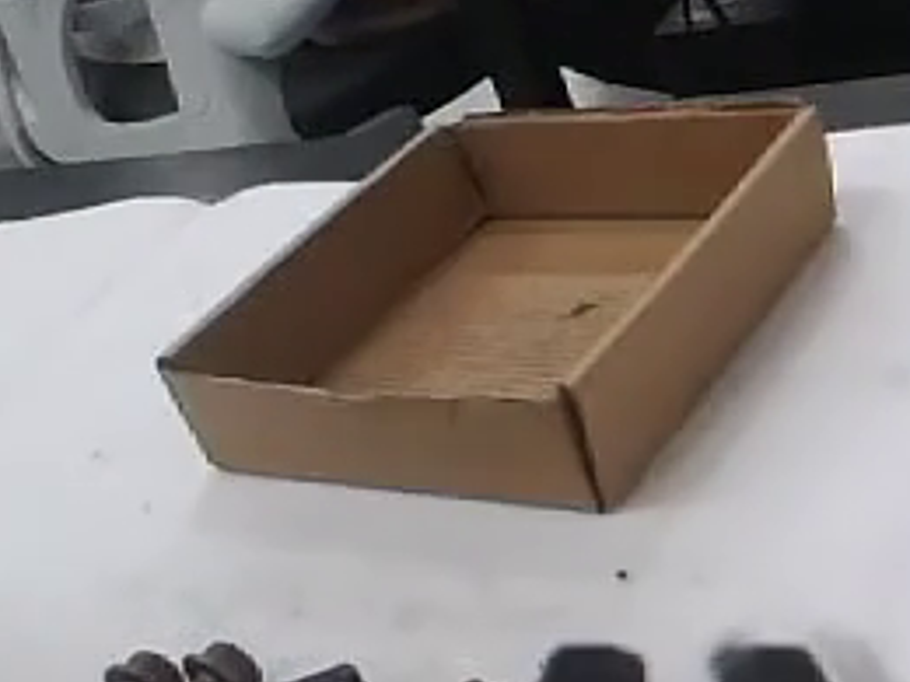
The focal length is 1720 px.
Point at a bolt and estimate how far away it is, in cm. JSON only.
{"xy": [218, 673], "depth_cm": 41.2}
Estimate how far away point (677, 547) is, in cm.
43.0
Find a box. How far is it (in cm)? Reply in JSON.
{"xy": [523, 302], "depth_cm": 55.8}
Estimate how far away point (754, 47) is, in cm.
182.6
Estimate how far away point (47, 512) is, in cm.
53.2
